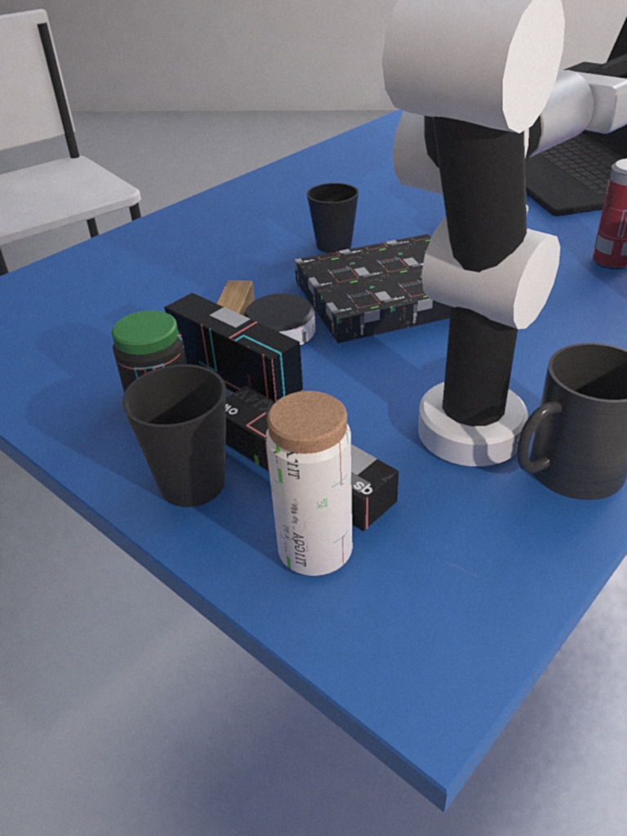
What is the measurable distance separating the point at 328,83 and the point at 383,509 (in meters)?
3.74

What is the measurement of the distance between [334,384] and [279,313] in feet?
0.40

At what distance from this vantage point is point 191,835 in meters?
1.11

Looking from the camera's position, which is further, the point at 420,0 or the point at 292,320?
the point at 292,320

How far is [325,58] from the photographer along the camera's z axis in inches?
149.78

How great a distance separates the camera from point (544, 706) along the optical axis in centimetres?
124.4

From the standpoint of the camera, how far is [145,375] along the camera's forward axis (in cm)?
64.6

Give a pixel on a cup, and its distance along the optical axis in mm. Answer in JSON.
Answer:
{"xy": [184, 446], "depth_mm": 606}

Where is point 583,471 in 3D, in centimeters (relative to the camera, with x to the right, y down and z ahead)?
(23.6, 4.7, 63.1)

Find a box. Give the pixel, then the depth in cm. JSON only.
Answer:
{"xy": [237, 348], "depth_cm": 73.0}

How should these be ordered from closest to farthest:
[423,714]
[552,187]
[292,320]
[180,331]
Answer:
[423,714] → [180,331] → [292,320] → [552,187]

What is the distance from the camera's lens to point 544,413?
60.2 centimetres

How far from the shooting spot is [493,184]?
0.51m

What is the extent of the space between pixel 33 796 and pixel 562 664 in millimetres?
925

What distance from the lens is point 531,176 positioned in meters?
1.22

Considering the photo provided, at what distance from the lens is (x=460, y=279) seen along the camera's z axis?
1.936ft

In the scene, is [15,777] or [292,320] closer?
[292,320]

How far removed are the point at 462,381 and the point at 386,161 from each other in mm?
811

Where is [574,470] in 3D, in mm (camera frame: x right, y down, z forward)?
(229, 46, 634)
